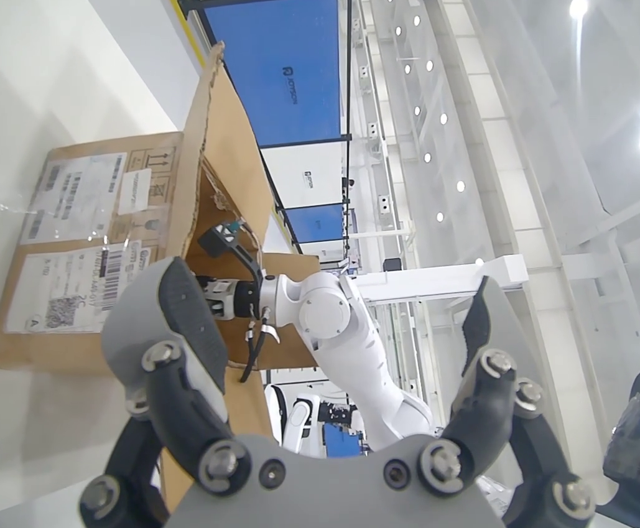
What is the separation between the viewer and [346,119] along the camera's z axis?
9.678 feet

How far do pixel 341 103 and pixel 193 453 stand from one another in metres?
3.116

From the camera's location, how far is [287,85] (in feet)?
8.406

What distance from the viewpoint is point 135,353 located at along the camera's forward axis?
8.3cm

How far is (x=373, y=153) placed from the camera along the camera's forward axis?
6.635m

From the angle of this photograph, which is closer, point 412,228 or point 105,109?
point 105,109

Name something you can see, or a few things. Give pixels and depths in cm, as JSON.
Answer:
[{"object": "very high white ceiling", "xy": [553, 122], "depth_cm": 420.5}]

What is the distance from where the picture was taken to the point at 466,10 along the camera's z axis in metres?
5.144

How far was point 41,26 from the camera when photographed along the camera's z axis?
31.5cm

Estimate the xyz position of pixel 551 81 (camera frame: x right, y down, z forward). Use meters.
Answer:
(3.491, -2.769, 4.105)

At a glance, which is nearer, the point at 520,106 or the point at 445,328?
the point at 520,106

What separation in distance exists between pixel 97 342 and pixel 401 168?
7.073 metres

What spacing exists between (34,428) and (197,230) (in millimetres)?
331

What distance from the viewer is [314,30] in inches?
83.70

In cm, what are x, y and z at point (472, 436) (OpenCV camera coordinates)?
(3.4, 3.9, 6.3)

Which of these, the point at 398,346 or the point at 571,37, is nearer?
the point at 571,37

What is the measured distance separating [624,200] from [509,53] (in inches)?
119.67

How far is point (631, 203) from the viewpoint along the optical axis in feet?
11.508
